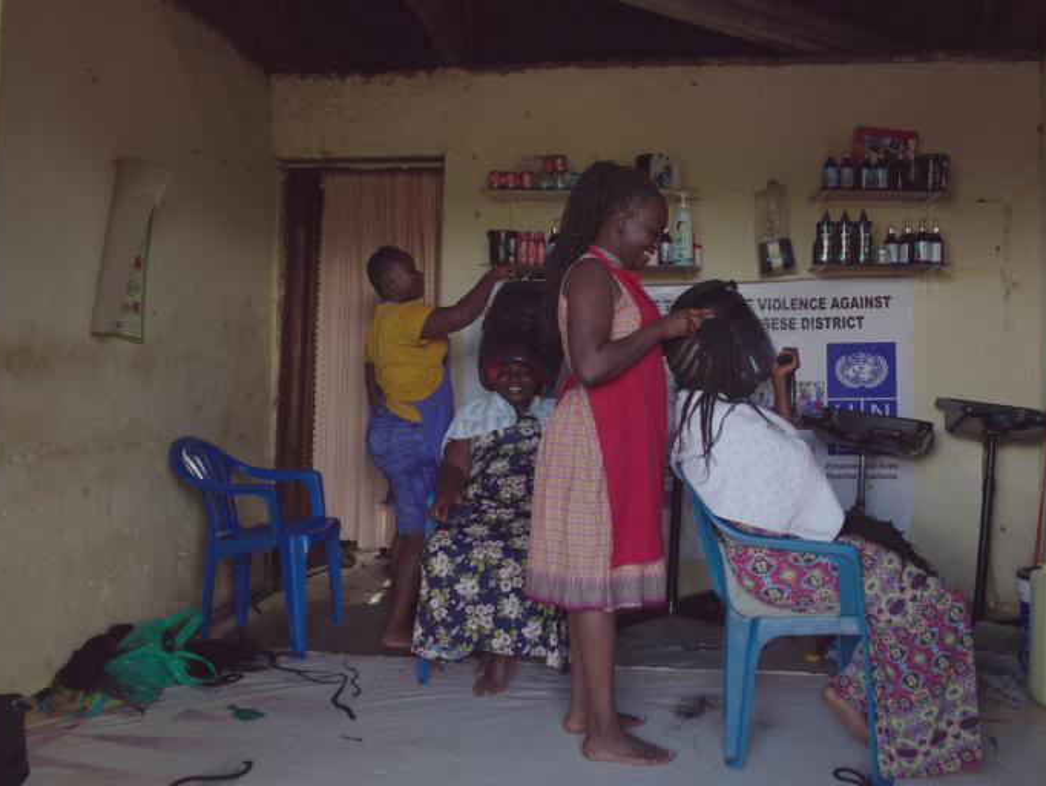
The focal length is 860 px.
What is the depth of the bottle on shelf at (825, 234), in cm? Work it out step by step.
Edge pixels: (826, 209), (822, 267)
True span ~ 26.9 cm
Span in pixels = sqrt((826 - 822)**2 + (267 - 209)**2) = 58 px
Distance = focal length * true span / span in pixels = 860 * 26.9 / 58 = 398.9 cm
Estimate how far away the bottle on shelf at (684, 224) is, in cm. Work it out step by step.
Edge pixels: (680, 191), (686, 267)
True span ~ 35.2 cm
Span in pixels = sqrt((686 - 680)**2 + (267 - 191)**2) = 76 px
Distance = focal length * true span / span in pixels = 860 * 35.2 / 76 = 398.3 cm
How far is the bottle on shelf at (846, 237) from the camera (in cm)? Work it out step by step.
Edge pixels: (847, 211), (847, 265)
True span ~ 24.9 cm
Span in pixels = 265 - 211 = 54 px
Distance = focal length * true span / span in pixels = 860 * 24.9 / 54 = 396.6 cm
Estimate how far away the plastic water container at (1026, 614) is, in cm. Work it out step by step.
Edge pixels: (1031, 566), (1023, 674)
True span ~ 38.0 cm
Span in pixels = sqrt((1031 - 1023)**2 + (674 - 566)**2) = 108 px
Distance = focal length * true span / span in pixels = 860 * 38.0 / 108 = 302.6 cm
